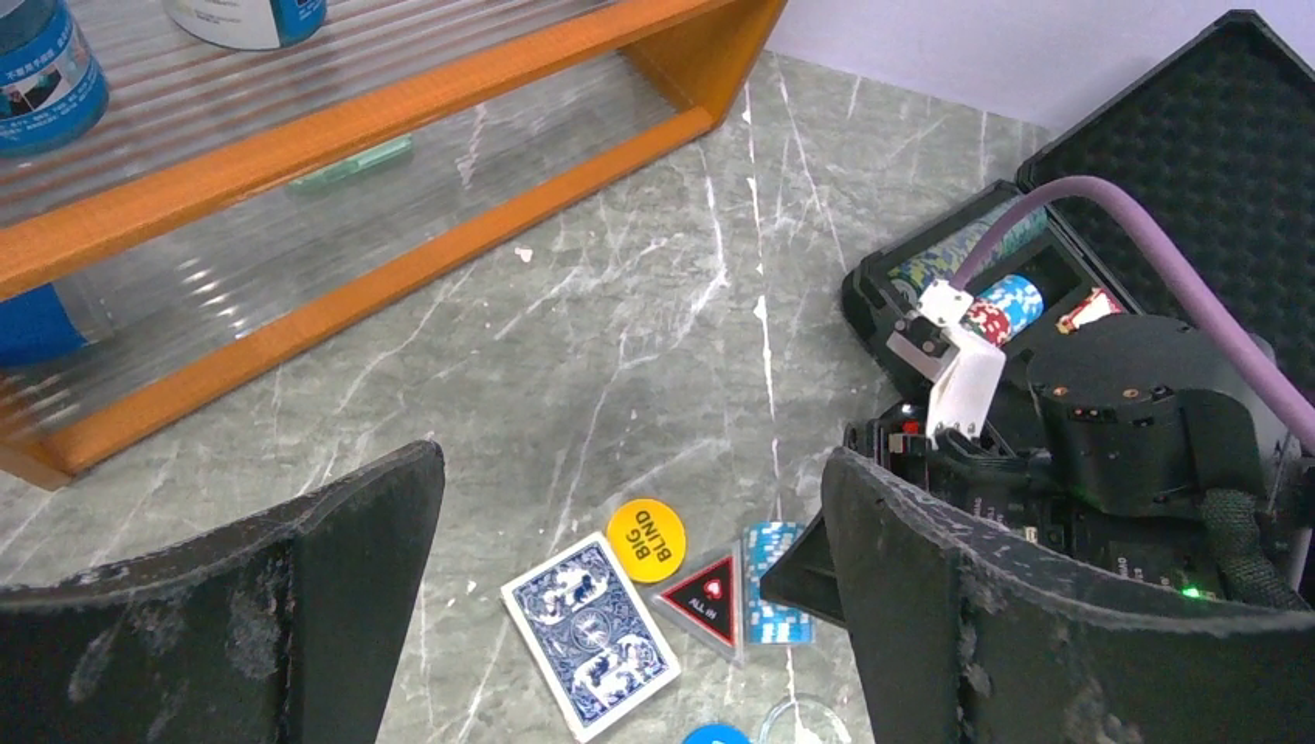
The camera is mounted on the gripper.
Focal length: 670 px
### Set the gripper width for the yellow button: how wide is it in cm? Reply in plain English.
The yellow button has a width of 4.3 cm.

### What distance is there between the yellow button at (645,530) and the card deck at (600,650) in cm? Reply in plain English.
Between the yellow button at (645,530) and the card deck at (600,650), the distance is 7.5 cm.

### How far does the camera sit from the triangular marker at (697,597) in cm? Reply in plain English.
The z-distance from the camera to the triangular marker at (697,597) is 39.7 cm.

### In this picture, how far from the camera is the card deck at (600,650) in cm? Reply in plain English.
The camera depth at the card deck at (600,650) is 35.9 cm.

